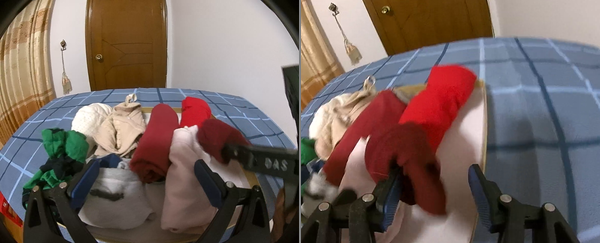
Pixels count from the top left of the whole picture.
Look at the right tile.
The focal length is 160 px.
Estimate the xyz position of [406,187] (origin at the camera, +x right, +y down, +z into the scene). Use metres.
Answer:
(-0.032, 0.049, 0.105)

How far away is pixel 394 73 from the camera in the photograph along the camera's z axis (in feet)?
1.208

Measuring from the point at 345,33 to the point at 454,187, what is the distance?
1.360 m

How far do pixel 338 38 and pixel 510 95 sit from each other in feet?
4.453

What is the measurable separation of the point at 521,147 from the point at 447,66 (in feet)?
0.430

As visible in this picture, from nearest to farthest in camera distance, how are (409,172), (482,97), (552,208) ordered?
(552,208) < (409,172) < (482,97)

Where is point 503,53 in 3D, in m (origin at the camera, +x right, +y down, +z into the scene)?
(0.125, -0.156, 0.322)

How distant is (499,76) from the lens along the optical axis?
0.846ft

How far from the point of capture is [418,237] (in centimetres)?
11.1

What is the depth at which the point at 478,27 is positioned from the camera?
1.110 meters

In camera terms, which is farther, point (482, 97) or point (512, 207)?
point (482, 97)

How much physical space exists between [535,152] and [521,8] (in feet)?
3.280

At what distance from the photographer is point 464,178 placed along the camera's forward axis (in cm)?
14.6

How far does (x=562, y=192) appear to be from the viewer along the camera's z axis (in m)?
0.109

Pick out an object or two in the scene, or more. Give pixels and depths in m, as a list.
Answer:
- dark red underwear (406, 156): 0.103 m
- drawer (481, 130): 0.180 m

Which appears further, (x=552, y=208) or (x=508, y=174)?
(x=508, y=174)

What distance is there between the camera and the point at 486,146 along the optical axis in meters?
0.164

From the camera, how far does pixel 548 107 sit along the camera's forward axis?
18.4 cm
